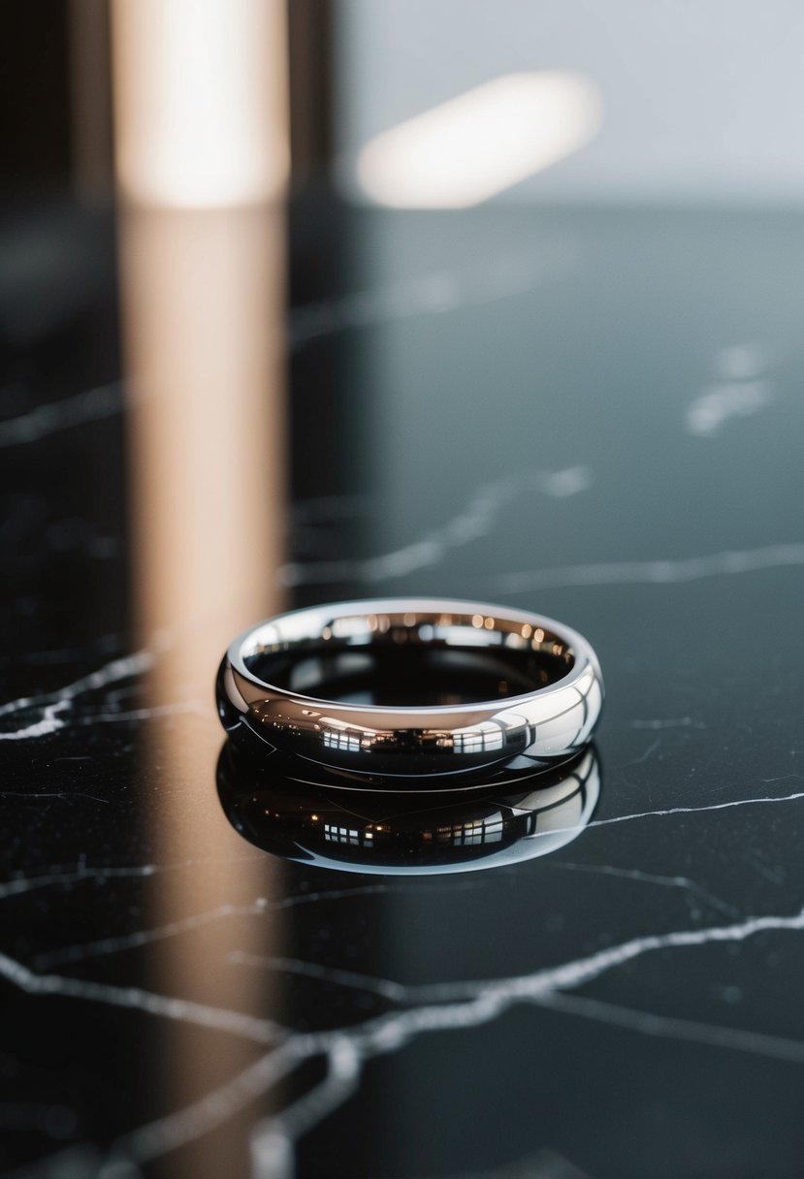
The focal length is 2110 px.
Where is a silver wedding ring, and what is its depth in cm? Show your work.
Position in the image: (411, 689)
Endpoints: (217, 686), (602, 693)
Size in the image = √((602 − 217)² + (693 − 686)²) = 385 px
Physical size ≈ 2.1 cm
Depth = focal length × physical size / size in the image = 2110 × 2.1 / 385 = 11.5 cm
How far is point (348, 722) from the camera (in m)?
0.104
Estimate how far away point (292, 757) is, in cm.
10.6
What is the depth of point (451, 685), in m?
0.119
